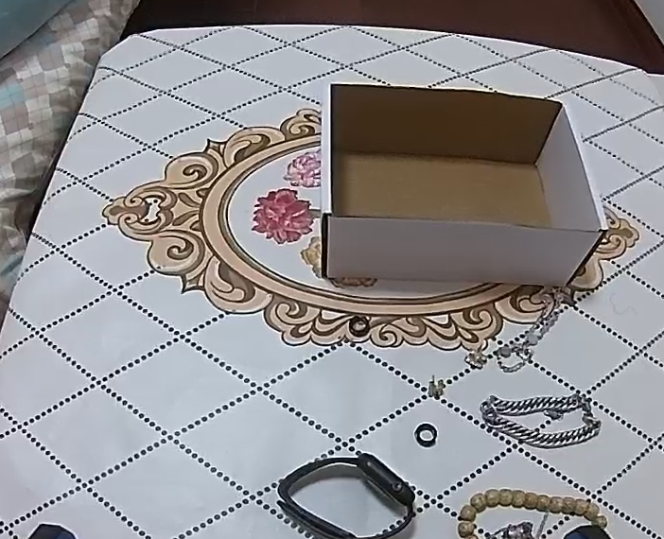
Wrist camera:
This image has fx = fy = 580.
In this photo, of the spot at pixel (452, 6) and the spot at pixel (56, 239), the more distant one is the spot at pixel (452, 6).
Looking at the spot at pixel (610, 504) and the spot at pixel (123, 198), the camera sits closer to the spot at pixel (610, 504).
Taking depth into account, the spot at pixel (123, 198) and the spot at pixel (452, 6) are one hundred eighteen centimetres apart.
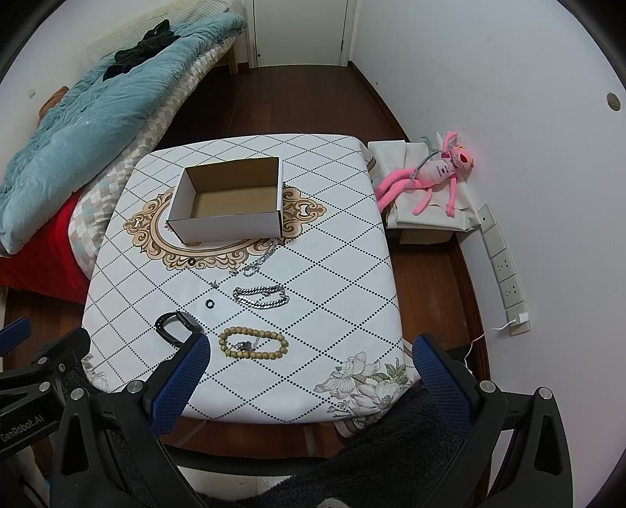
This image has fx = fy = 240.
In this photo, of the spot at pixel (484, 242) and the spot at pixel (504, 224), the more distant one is the spot at pixel (484, 242).
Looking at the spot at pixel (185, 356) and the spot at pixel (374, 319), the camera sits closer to the spot at pixel (185, 356).
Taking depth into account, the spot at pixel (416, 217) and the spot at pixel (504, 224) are thirty centimetres apart.
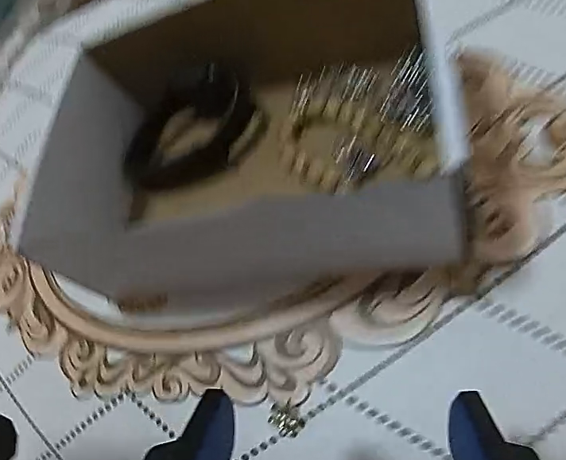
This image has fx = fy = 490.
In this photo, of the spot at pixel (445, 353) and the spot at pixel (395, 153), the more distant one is the spot at pixel (395, 153).
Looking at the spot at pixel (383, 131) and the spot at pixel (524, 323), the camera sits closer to the spot at pixel (524, 323).
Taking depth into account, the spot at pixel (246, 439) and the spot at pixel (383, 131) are fifteen centimetres apart.
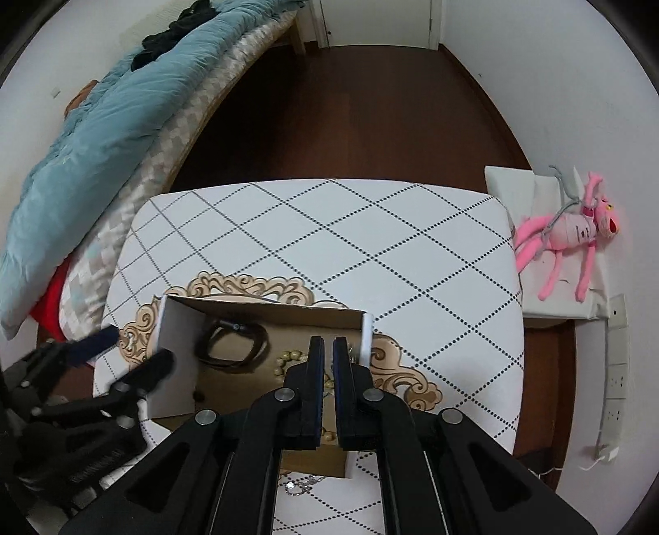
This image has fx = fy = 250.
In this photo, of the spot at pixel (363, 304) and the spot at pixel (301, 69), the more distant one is the spot at pixel (301, 69).
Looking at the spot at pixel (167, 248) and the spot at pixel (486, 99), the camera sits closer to the spot at pixel (167, 248).
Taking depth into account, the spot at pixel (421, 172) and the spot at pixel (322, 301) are seventy-nine centimetres apart.
